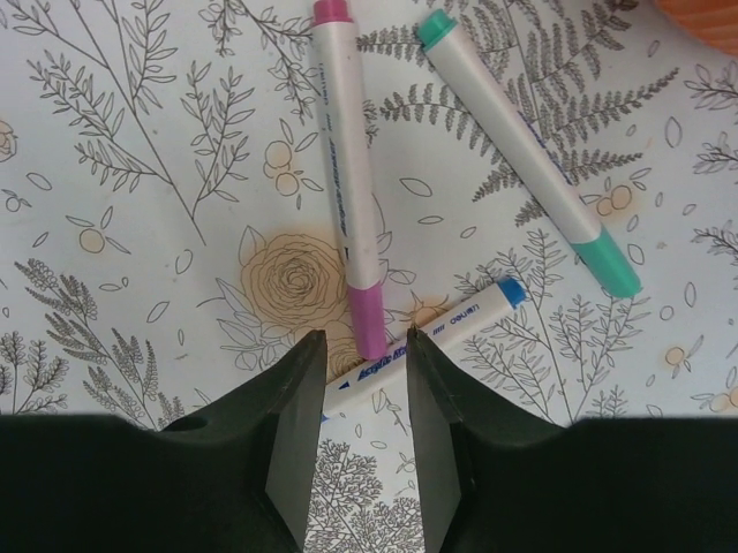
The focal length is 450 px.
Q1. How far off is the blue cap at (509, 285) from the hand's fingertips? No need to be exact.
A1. Around 0.06 m to the blue cap at (509, 285).

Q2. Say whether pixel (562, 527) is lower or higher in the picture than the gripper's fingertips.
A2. Pixel (562, 527) is lower in the picture.

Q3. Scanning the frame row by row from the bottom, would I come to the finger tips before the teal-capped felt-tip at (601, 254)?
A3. Yes.

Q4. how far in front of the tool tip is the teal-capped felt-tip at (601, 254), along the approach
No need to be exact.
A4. It's 0.03 m.

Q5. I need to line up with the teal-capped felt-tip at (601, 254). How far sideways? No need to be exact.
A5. Maybe 0.09 m right.

